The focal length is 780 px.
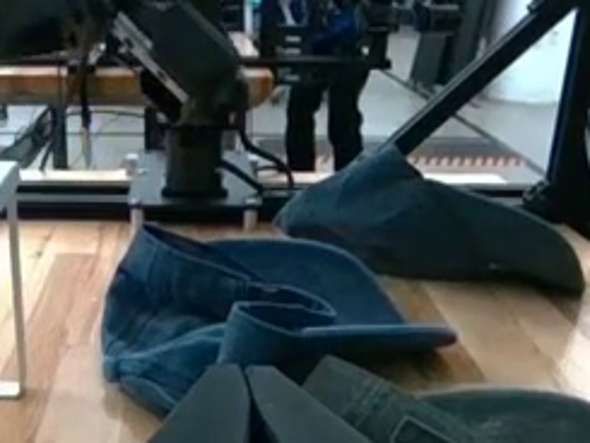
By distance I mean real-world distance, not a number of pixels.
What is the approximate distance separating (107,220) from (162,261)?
251 mm

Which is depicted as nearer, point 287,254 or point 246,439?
point 246,439

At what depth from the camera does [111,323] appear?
0.519 metres

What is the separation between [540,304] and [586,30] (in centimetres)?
27.4

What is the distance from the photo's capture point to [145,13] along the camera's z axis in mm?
360

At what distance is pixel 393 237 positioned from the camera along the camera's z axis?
683 mm

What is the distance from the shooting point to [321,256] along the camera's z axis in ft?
1.935

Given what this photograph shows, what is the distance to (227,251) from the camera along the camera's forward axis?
58.4cm

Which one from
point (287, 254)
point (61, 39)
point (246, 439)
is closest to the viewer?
point (246, 439)

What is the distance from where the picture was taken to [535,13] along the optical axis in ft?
2.511

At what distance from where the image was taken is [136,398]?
45.4 centimetres

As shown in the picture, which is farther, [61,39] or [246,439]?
[61,39]

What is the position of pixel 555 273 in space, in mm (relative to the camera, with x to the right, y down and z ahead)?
(214, 45, 691)

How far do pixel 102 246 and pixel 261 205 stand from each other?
16.2 centimetres

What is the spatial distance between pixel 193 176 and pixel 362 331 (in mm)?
328

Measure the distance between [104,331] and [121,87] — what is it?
81.1 cm

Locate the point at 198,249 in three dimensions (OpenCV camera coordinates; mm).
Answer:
(-73, 21, 578)

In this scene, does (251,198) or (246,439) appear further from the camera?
(251,198)

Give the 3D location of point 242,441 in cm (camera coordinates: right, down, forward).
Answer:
(-0.6, 2.3, 7.8)

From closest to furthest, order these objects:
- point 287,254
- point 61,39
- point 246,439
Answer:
point 246,439, point 61,39, point 287,254

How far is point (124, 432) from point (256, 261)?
190 millimetres

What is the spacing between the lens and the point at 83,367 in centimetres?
48.4

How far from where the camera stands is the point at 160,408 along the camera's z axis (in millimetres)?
436
